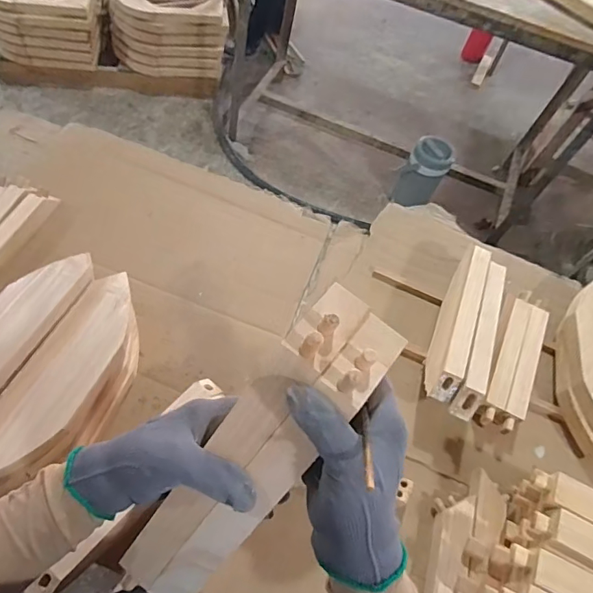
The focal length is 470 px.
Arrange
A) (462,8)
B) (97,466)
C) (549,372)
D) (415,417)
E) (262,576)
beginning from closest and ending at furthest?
(97,466) < (262,576) < (415,417) < (549,372) < (462,8)

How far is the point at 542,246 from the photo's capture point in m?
2.23

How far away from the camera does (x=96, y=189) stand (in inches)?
36.22

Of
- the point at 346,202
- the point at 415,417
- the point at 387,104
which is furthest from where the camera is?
the point at 387,104

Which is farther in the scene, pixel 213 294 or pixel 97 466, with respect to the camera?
pixel 213 294

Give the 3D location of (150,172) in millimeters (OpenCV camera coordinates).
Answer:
(-314, -260, 995)

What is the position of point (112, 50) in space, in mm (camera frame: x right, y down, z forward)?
(-879, -1160, 2243)

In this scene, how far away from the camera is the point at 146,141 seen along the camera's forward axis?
2.17 m

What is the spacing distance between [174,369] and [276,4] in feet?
7.85

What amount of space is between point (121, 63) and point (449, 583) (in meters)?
2.42

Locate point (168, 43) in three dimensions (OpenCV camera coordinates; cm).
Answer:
(-59.2, -114.5, 218.3)

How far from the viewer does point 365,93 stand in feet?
8.42

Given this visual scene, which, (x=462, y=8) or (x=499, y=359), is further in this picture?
(x=462, y=8)

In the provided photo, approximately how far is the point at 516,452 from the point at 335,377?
63.9 cm

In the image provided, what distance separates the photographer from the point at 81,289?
0.67m

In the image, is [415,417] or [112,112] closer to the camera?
[415,417]

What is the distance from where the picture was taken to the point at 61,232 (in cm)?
84.3

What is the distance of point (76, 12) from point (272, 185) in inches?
45.39

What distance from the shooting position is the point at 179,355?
2.547 ft

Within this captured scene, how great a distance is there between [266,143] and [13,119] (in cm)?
135.6

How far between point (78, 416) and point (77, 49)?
2125mm

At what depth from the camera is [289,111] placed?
2358mm

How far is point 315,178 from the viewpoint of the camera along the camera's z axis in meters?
2.14
